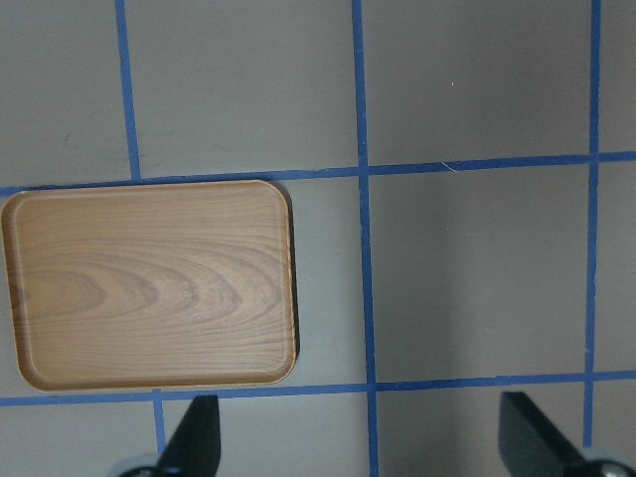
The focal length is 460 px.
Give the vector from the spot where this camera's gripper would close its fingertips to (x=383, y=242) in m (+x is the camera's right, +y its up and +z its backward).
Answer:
(0.056, 0.055, -0.342)

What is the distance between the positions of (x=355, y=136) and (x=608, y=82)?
26.9 centimetres

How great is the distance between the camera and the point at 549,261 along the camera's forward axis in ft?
1.643

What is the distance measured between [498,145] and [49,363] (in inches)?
21.73

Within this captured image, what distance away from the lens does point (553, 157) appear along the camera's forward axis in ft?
1.601

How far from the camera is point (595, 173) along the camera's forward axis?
1.605 feet

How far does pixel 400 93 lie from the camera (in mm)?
483

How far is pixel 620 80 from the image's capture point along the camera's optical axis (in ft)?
1.568

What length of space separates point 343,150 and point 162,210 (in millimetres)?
206

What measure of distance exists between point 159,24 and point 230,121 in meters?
0.123

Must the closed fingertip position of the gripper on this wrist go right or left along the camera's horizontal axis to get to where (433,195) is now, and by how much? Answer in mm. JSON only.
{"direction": "right", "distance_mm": 109}

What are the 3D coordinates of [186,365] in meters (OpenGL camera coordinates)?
(-0.152, -0.141, -0.520)

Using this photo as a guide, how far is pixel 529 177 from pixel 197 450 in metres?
0.464

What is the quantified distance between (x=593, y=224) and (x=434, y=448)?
0.306 metres

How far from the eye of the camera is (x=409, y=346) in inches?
20.26

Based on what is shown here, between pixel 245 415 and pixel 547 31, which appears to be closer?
pixel 547 31

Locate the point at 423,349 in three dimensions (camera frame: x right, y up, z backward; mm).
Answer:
(115, -122, -515)

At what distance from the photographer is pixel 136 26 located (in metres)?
0.480

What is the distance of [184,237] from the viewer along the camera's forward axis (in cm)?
50.3

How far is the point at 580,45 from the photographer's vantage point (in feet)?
1.556

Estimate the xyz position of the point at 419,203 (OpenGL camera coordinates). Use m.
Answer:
(0.107, 0.040, -0.496)

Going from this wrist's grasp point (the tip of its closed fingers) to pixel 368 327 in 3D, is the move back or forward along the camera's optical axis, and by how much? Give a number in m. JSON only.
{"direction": "forward", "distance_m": 0.353}

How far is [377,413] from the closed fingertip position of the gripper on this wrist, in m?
0.394

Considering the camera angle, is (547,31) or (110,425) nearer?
(547,31)
